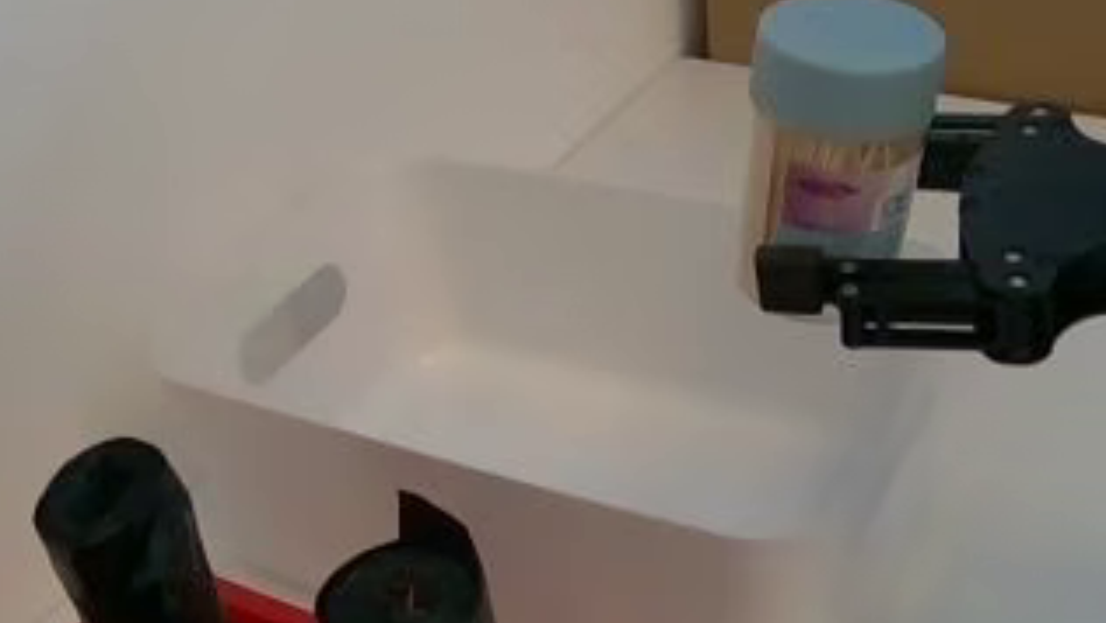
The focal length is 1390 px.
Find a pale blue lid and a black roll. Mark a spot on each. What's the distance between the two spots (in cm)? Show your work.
Pale blue lid: at (845, 54), depth ≈ 35.5 cm
Black roll: at (400, 610), depth ≈ 36.7 cm
Offset across the image ≈ 18.6 cm
Depth offset = 36.7 - 35.5 = 1.2 cm
Distance = √(offset across the image² + depth offset²) = √(18.6² + 1.2²) = 18.6 cm
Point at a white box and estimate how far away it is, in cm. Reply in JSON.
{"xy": [519, 348], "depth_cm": 70.9}
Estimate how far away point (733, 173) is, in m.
0.897
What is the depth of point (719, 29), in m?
1.029
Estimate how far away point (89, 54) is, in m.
0.568
